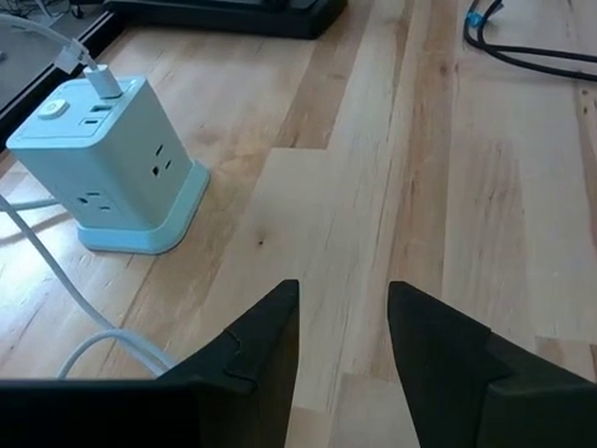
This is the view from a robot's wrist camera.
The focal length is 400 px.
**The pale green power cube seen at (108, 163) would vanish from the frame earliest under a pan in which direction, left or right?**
Right.

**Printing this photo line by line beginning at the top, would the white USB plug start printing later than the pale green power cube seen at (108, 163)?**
No.

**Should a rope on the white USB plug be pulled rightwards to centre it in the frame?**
Yes.

